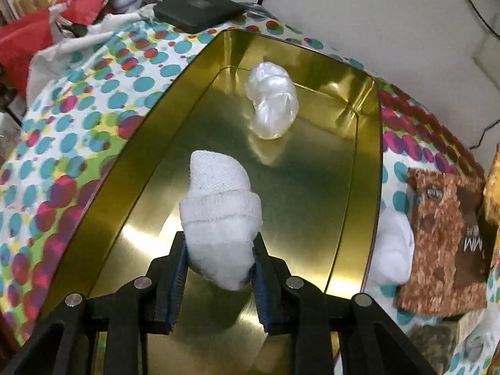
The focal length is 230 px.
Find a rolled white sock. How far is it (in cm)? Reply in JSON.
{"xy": [218, 195], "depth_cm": 11.3}
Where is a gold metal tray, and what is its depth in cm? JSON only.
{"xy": [351, 188], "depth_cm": 16.8}
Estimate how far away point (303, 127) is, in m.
0.196
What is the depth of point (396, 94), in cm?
22.9
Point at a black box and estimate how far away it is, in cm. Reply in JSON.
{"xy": [196, 11], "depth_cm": 27.0}
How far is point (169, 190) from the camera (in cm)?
17.5
